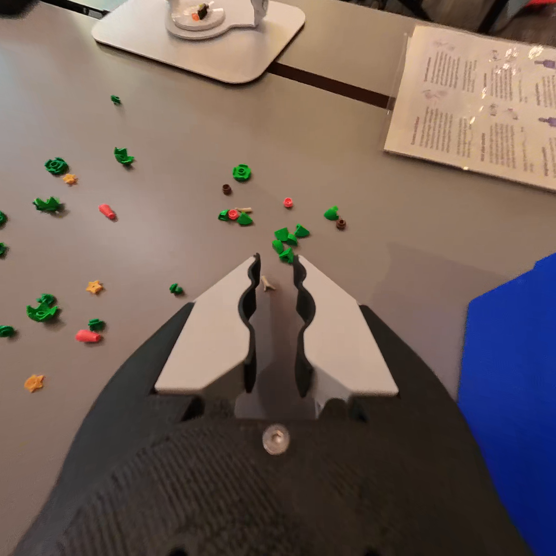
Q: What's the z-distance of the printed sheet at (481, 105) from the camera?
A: Roughly 9.1 inches
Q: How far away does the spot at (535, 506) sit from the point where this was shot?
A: Roughly 3.1 inches
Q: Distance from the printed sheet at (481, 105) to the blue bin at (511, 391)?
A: Roughly 10.7 inches
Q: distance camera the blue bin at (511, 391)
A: Roughly 4.1 inches
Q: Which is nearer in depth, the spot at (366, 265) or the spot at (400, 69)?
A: The spot at (366, 265)
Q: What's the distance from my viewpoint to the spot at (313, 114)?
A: Roughly 9.1 inches
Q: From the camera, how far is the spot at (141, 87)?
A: Roughly 9.7 inches
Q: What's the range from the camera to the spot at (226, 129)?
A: Roughly 8.8 inches
